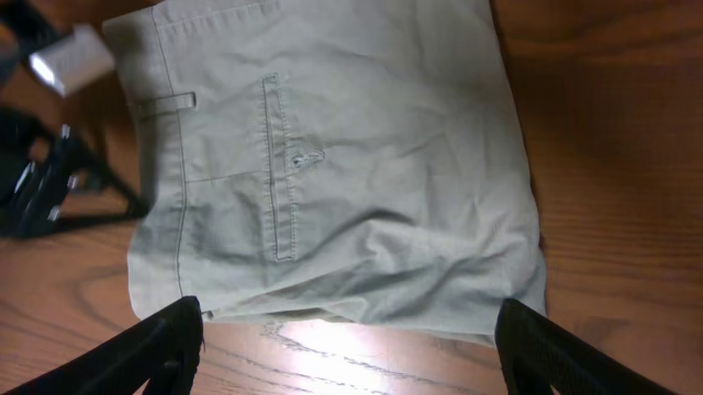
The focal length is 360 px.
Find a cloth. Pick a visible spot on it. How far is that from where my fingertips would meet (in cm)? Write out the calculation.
Where the fingertips would meet: at (347, 326), depth ~ 9.5 cm
Cloth: at (335, 171), depth ~ 26.7 cm
Ahead = object depth - fingertip depth = 26.7 - 9.5 = 17.2 cm
Right of the fingertips ~ -0.9 cm
Down from the fingertips ~ -5.3 cm
Straight-line distance = sqrt(ahead**2 + right**2 + down**2) = sqrt(17.2**2 + (-0.9)**2 + (-5.3)**2) = 18.0 cm
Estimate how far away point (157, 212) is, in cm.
28.9
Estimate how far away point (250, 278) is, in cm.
26.2
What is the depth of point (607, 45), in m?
0.250
